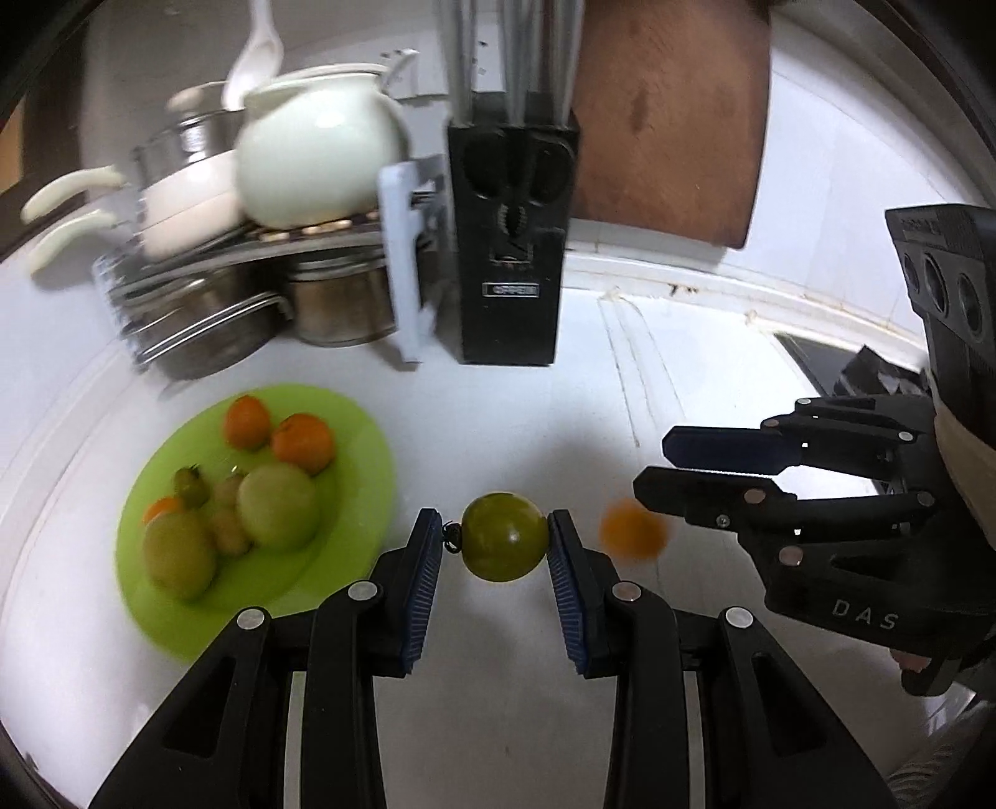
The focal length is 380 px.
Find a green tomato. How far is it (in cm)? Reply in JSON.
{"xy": [503, 537], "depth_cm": 10.5}
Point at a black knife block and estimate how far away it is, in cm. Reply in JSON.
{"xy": [508, 249], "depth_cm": 26.3}
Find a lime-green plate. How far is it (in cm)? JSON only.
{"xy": [366, 448], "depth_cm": 23.2}
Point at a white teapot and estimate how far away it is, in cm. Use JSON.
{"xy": [317, 168], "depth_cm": 20.0}
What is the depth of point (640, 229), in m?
0.401
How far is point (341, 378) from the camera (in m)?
0.316
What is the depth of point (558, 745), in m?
0.124
